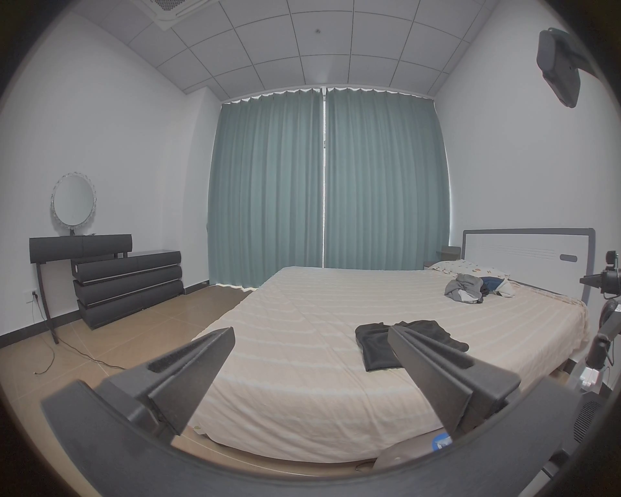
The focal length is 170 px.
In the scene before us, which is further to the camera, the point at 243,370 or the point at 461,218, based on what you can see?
the point at 461,218

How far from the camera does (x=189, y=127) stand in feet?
5.232

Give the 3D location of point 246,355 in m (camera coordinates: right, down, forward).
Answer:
(-0.166, 0.281, 0.382)

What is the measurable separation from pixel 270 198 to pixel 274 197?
51 mm

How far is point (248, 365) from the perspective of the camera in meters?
0.348

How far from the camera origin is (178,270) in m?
1.688

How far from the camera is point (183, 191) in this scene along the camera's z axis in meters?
1.683

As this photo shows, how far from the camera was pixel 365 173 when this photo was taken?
1891 millimetres

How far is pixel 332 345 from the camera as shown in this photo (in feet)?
1.465

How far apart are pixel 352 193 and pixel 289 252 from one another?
1050 millimetres

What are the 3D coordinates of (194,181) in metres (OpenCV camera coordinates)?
(-1.489, -0.874, 1.840)

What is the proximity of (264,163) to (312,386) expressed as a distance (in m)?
2.310

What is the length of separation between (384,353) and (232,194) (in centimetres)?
235.3

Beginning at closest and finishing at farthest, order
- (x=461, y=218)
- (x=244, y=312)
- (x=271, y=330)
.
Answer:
(x=271, y=330), (x=244, y=312), (x=461, y=218)

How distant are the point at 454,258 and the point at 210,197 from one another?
3.273m

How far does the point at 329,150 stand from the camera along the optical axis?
191.3 cm

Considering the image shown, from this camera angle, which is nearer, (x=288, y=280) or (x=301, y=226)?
(x=288, y=280)

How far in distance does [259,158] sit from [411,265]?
2.412 m

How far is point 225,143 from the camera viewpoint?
2068 mm

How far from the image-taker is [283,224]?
6.756ft

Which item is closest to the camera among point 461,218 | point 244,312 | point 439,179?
point 244,312

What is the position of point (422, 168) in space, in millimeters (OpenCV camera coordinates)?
(1458, -1035, 1789)
